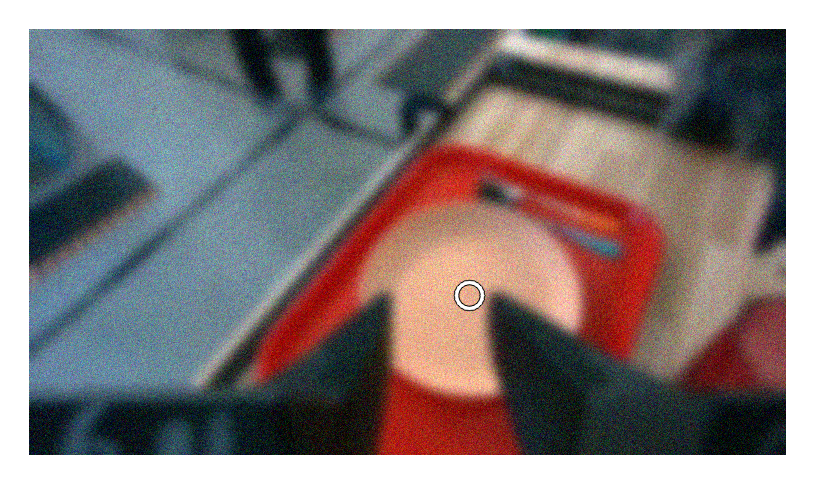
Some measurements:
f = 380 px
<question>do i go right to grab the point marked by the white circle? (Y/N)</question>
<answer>Y</answer>
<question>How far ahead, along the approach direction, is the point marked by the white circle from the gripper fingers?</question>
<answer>12.9 inches along the approach axis.</answer>
